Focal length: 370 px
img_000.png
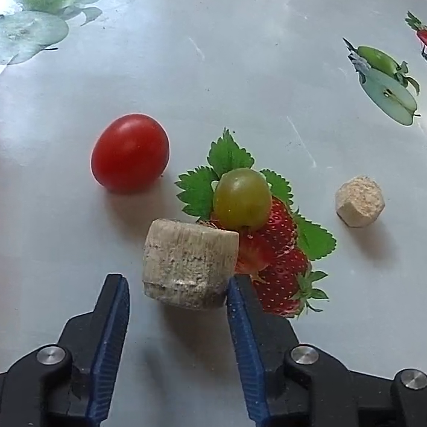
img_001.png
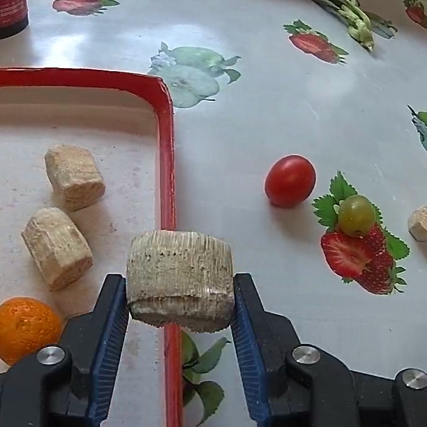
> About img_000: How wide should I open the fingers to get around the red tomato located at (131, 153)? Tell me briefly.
35mm or so.
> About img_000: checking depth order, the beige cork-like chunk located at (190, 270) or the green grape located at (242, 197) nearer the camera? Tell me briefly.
The beige cork-like chunk, I think.
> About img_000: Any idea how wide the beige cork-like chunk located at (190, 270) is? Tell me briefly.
About 31mm, judging by the image.
